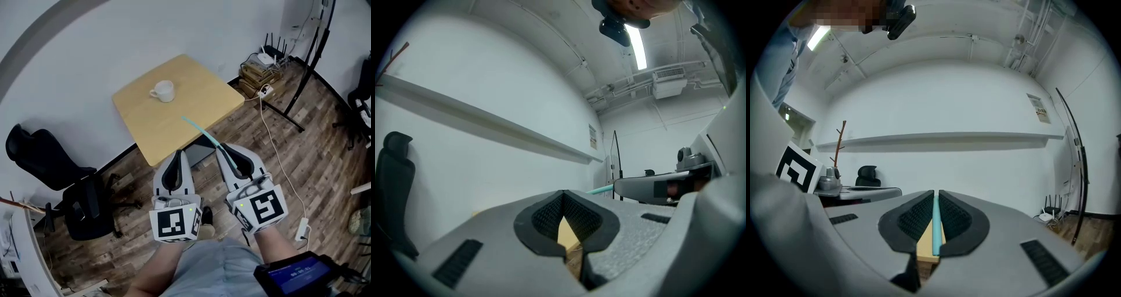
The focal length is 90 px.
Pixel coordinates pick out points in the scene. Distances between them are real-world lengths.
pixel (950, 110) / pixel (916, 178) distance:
81.8 cm.
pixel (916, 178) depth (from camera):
90.5 cm.
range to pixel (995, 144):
93.3 cm.
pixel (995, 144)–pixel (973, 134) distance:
32.8 cm.
